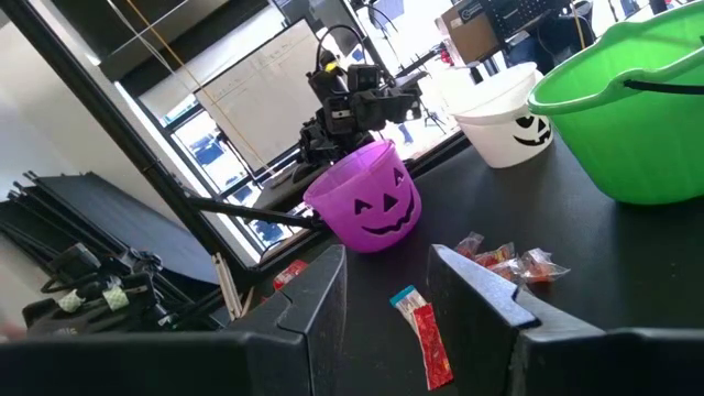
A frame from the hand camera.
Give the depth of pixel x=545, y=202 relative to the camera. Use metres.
About 0.434 metres.

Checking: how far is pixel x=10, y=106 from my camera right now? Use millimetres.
The camera is 2992 millimetres from pixel x=10, y=106.

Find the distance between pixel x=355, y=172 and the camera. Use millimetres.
The camera is 645 millimetres from pixel x=355, y=172.

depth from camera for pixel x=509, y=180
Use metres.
The depth is 0.530 metres.

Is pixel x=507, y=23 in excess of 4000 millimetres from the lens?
nope

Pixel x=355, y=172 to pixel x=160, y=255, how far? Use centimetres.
Straight line: 273.6 centimetres.

